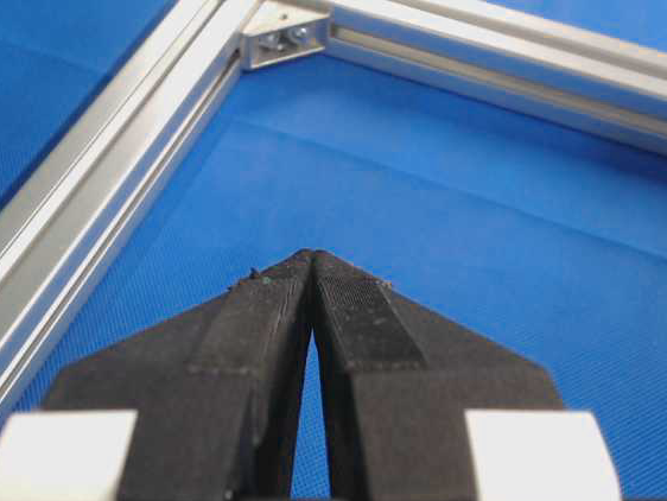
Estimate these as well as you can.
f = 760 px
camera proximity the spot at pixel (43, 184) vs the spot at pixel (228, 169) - the spot at pixel (43, 184)
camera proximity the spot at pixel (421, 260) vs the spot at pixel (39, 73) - the spot at pixel (421, 260)
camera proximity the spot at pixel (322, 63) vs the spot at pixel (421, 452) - the spot at pixel (421, 452)
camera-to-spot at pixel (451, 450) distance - 7 cm
